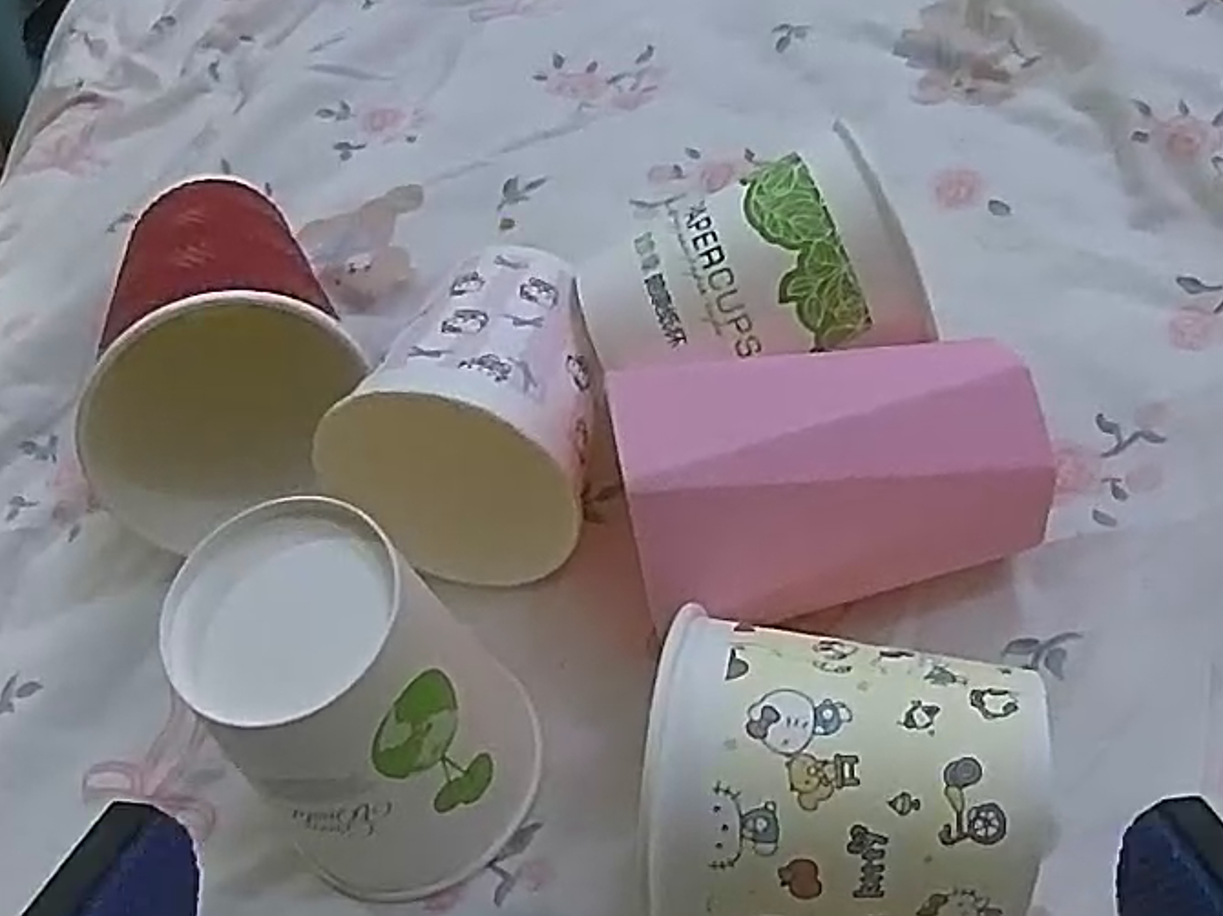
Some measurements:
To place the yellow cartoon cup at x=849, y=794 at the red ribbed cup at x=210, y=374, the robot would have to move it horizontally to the left in the image.
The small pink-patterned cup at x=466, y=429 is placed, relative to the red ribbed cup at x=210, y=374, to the right in this shot.
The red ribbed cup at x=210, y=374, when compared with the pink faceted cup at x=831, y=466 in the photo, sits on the left.
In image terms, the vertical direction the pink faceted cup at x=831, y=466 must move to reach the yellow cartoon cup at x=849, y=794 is down.
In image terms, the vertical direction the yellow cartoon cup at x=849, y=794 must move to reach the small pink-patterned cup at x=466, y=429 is up.
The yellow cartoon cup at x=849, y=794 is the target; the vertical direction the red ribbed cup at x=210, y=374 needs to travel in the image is down.
